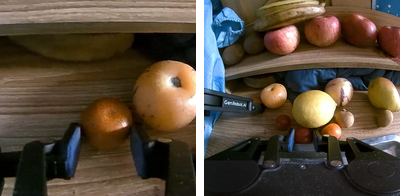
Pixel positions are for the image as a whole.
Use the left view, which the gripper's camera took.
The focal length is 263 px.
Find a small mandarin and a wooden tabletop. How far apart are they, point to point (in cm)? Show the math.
Small mandarin: pixel (107, 122), depth ≈ 14.7 cm
Wooden tabletop: pixel (18, 100), depth ≈ 17.9 cm
Gap across the image ≈ 6.3 cm
Depth gap = 17.9 − 14.7 = 3.2 cm
Distance = √(gap across the image² + depth gap²) = √(6.3² + 3.2²) = 7.1 cm
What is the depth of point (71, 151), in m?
0.110
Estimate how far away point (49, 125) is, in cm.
17.5
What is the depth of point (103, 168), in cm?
16.7
